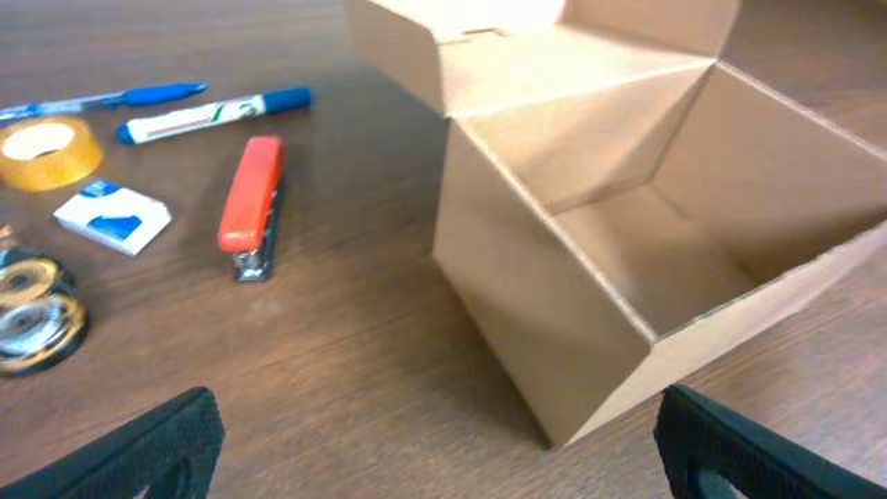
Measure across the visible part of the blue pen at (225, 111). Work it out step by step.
Physical span ~ 13.8 cm
Edge pixels: (117, 135), (310, 93)
Span in pixels = sqrt((310 - 117)**2 + (135 - 93)**2) = 198 px
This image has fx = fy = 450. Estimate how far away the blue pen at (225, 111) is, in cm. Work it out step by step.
Depth = focal length * physical span / span in pixels = 450 * 13.8 / 198 = 31.4 cm
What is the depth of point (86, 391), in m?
0.208
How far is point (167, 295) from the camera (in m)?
0.245
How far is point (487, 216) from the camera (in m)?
0.205
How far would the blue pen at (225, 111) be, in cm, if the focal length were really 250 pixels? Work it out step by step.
Depth = focal length * physical span / span in pixels = 250 * 13.8 / 198 = 17.4 cm
